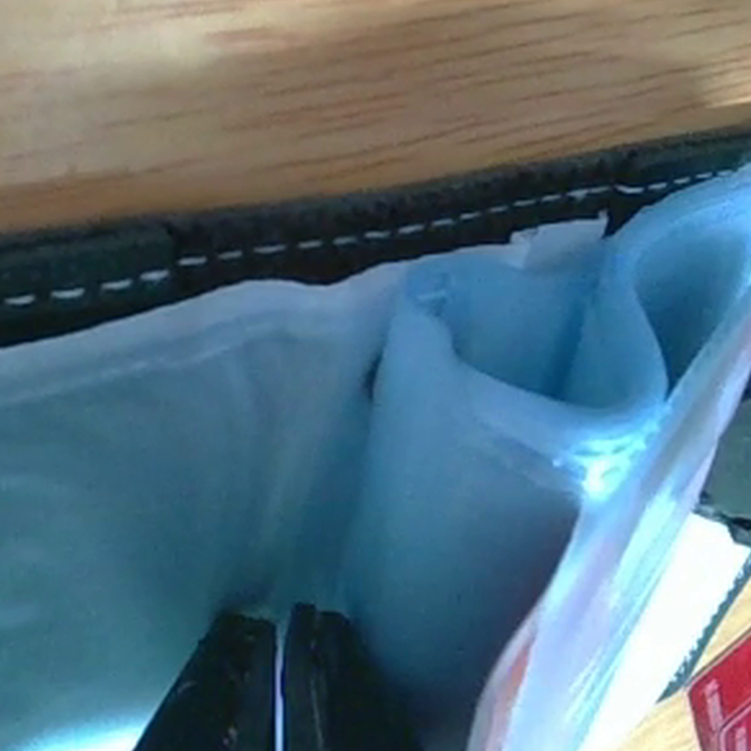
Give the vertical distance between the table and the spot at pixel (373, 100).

0.0 cm

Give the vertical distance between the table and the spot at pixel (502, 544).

1.8 cm

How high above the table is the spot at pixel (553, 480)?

2.0 cm

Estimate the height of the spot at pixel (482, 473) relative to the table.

1.6 cm

